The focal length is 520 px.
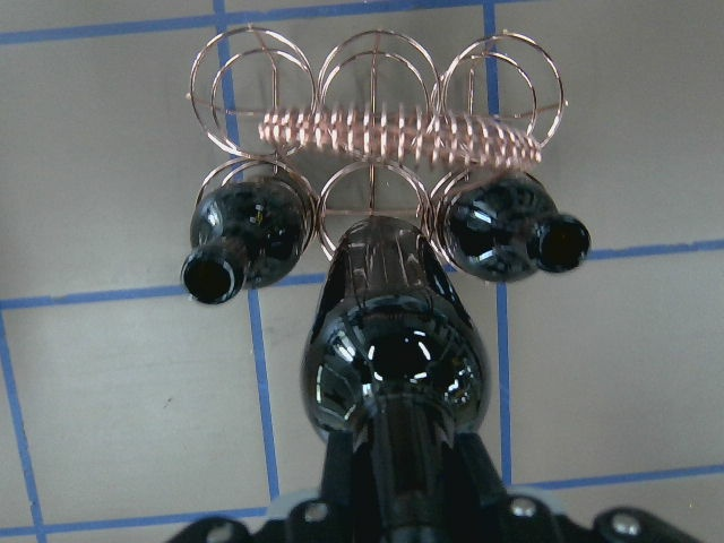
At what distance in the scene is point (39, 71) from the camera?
1.501 ft

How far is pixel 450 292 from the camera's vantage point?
0.238 meters

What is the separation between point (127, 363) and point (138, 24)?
0.311 metres

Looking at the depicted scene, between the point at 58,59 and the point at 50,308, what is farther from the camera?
the point at 50,308

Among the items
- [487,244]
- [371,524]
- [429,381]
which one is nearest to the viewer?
[371,524]

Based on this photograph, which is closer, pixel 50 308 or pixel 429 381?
pixel 429 381

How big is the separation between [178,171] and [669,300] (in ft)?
1.580

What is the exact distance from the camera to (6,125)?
1.524 feet

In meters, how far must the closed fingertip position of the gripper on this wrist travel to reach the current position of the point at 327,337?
0.058

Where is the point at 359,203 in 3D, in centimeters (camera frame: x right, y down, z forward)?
(-0.9, -6.0, 48.1)

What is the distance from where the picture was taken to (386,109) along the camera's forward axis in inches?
18.54

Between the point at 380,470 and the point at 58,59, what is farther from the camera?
the point at 58,59

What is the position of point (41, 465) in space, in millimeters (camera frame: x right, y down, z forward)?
(-328, 198, 520)

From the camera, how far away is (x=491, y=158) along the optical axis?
1.157ft

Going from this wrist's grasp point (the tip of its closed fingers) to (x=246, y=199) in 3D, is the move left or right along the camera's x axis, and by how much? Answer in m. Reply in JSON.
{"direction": "left", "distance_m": 0.086}

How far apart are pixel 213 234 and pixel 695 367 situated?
48.2 centimetres

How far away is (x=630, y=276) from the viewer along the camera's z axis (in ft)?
1.648

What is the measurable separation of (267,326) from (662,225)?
1.272 feet

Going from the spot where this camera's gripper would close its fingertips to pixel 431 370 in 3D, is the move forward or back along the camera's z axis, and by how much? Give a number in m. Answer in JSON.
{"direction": "forward", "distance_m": 0.022}

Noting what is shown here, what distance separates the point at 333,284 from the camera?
243mm

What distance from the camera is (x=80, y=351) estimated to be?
1.644ft

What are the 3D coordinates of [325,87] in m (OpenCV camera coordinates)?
(-0.038, -0.159, 0.461)

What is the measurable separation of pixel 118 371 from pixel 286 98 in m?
0.306

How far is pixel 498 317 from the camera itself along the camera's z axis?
505 millimetres

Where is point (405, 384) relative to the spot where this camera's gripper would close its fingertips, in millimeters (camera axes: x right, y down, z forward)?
(1, -22, 14)

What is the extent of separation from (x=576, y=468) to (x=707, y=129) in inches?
13.90

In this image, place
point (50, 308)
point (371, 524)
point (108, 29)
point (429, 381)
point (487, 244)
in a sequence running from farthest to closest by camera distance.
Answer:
point (50, 308), point (108, 29), point (487, 244), point (429, 381), point (371, 524)
